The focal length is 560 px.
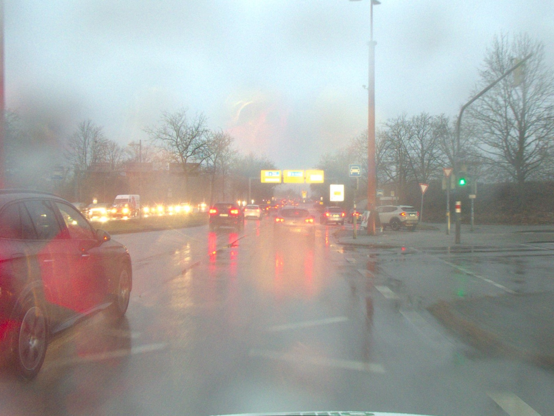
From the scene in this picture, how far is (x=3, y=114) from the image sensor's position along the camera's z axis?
79.0 ft

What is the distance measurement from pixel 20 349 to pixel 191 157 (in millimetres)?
56310

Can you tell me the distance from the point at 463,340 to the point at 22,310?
502 centimetres

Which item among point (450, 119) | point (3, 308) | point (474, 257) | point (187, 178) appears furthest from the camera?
point (187, 178)

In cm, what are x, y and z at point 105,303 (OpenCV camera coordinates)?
(-206, 109, 680)

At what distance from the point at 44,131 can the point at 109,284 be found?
810 inches

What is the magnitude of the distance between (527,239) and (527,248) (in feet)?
0.34

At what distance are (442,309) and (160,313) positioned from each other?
4.13m

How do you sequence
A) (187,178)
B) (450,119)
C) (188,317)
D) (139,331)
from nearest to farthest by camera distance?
(139,331) < (188,317) < (450,119) < (187,178)

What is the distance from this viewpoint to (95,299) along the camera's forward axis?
6.50 m

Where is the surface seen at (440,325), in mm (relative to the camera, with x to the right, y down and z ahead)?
(2171, 1484, 7323)

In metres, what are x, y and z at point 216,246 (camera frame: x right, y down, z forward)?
(-3.45, 2.12, 32.44)

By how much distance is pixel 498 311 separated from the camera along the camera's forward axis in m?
7.97

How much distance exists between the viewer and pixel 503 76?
60.0 feet

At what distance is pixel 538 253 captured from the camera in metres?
6.31

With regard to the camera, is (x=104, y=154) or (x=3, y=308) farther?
(x=104, y=154)

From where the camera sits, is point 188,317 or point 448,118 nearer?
point 188,317

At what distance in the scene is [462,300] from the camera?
29.2 ft

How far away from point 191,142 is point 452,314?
168 feet

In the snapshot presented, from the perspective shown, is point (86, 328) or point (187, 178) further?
point (187, 178)

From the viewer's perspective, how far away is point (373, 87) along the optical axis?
3050 cm

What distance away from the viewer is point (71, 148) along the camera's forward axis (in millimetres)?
26120

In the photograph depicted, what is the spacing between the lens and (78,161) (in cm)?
2627
